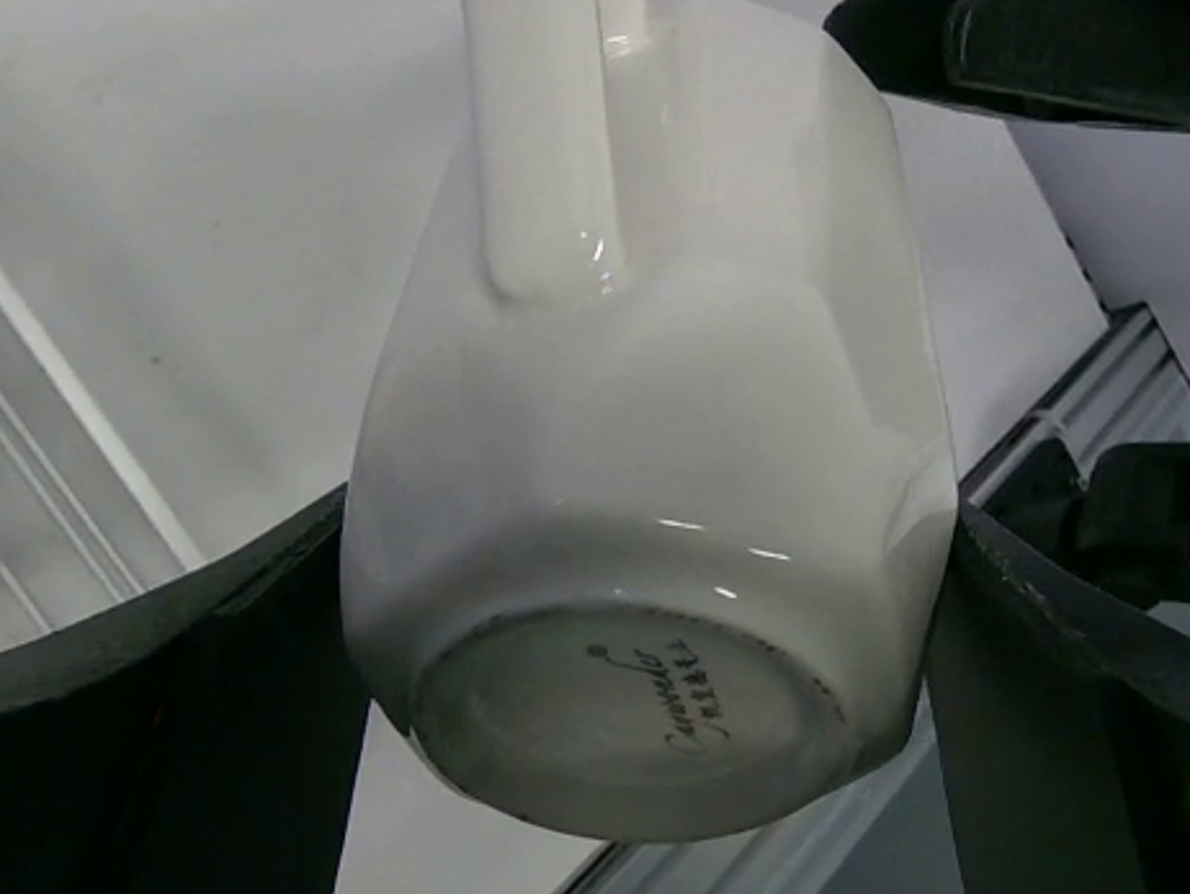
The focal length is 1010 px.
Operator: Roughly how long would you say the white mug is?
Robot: around 113 mm
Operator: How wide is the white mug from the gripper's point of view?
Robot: around 63 mm
